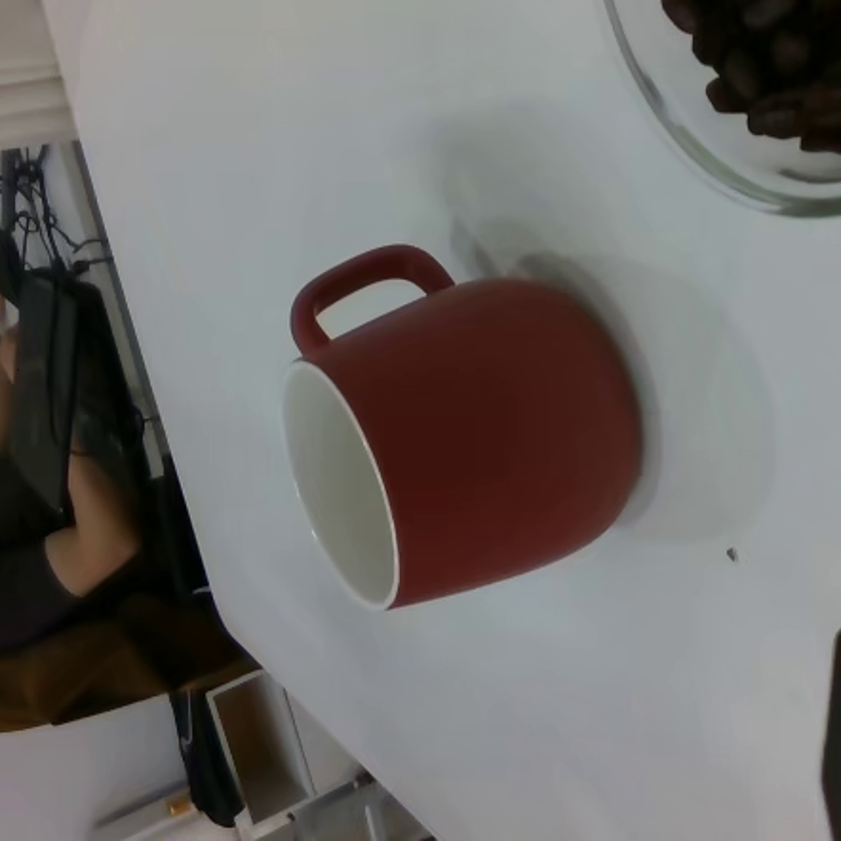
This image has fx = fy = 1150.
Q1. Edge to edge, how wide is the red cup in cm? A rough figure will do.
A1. 11

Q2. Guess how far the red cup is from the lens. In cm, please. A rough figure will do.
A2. 32

